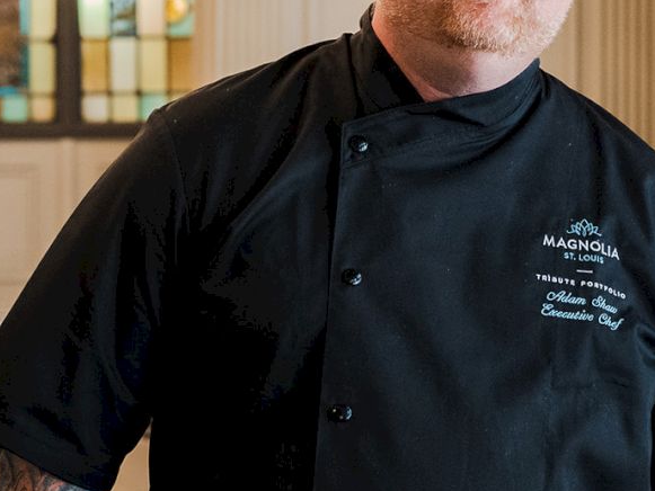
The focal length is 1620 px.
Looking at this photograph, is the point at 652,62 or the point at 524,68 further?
the point at 652,62

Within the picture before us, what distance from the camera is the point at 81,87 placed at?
850 centimetres

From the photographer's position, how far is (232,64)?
780cm

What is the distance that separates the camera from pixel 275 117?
5.27 feet

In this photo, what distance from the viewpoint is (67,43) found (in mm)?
8472

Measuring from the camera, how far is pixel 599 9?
7.62 metres

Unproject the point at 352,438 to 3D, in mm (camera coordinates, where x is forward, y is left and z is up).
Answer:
(1503, -23, -177)

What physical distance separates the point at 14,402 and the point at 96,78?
7110 millimetres

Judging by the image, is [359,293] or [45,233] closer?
[359,293]

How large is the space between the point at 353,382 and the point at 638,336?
31 centimetres

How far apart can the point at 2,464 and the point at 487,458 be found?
47 cm

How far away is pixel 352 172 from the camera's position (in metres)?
1.56

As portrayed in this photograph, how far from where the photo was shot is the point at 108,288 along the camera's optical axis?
5.02ft

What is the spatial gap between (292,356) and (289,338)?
0.7 inches

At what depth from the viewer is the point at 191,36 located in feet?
27.6

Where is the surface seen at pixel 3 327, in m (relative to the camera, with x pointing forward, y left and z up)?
(1.56, 0.31, -0.08)

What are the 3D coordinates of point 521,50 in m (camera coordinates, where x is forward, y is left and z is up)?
(1.55, -0.19, 0.19)

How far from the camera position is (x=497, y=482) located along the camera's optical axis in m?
1.53

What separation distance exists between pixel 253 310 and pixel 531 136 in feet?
1.12

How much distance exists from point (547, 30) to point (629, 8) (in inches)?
245

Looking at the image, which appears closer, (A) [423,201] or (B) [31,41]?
(A) [423,201]
